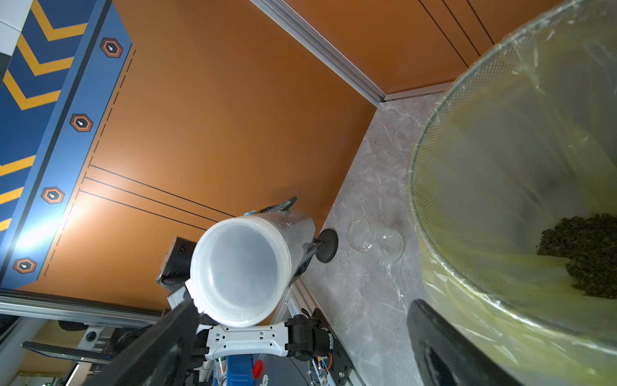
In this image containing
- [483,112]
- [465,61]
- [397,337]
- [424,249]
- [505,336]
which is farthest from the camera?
[465,61]

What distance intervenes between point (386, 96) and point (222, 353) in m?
0.921

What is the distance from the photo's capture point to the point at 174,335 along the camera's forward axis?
0.080 meters

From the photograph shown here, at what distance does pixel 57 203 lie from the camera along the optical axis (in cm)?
57.6

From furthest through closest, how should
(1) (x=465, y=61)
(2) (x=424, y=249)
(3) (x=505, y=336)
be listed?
(1) (x=465, y=61) > (2) (x=424, y=249) > (3) (x=505, y=336)

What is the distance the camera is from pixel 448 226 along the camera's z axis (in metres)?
0.247

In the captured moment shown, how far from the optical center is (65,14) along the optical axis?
0.509 metres

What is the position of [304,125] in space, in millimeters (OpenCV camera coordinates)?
(8, -214, 792)

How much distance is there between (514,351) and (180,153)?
2.483 feet

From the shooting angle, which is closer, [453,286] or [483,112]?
[453,286]

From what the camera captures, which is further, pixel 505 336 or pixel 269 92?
pixel 269 92

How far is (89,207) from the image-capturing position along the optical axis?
1.983ft

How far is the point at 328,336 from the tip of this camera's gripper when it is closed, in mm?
614

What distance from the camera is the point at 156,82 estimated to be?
601 mm

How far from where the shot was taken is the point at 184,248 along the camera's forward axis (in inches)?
11.35

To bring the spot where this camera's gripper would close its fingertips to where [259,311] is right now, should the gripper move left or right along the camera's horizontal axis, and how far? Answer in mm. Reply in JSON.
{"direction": "left", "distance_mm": 21}

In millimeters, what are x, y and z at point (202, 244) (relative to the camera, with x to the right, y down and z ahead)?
(-50, 26, 109)

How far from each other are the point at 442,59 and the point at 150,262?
1.024 metres

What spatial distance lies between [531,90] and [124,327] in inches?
41.63

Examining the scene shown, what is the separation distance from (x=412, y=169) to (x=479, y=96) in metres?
0.110

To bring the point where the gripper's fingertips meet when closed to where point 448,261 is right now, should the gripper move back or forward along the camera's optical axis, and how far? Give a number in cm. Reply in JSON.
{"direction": "forward", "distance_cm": 10.3}

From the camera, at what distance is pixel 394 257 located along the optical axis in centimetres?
55.2

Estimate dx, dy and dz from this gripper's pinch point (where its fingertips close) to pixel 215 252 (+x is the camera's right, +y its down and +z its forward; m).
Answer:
(-0.045, -0.021, 0.015)

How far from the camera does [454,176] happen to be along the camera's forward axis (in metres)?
0.275

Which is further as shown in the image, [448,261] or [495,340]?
[448,261]

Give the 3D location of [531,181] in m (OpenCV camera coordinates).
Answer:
(0.314, -0.008, 0.295)

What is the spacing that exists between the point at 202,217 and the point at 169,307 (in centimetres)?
31.2
